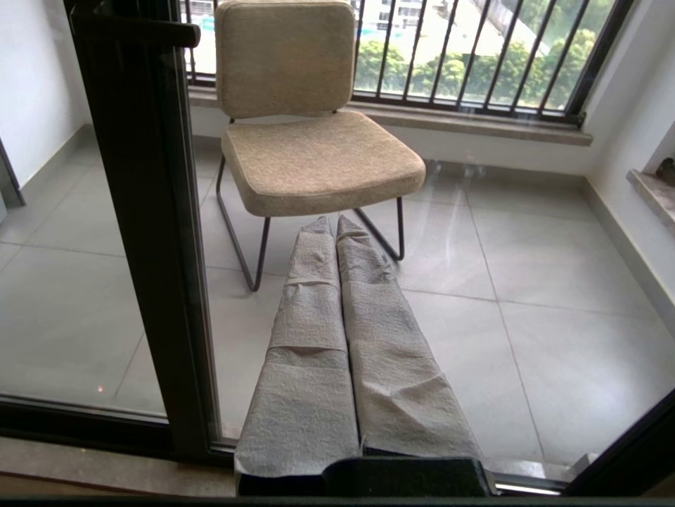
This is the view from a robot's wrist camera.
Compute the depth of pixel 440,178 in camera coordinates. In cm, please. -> 224.7 centimeters.
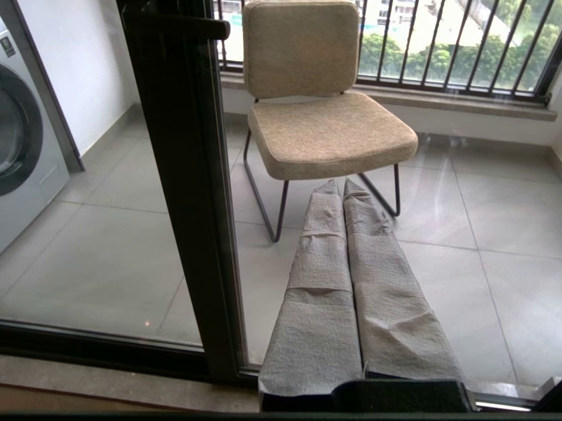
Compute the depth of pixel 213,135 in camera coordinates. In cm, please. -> 57.7 centimeters.
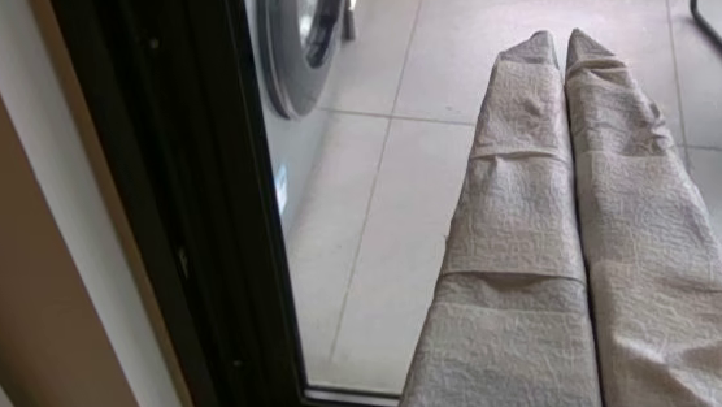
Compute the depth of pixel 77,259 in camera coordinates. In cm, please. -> 80.8 centimeters.
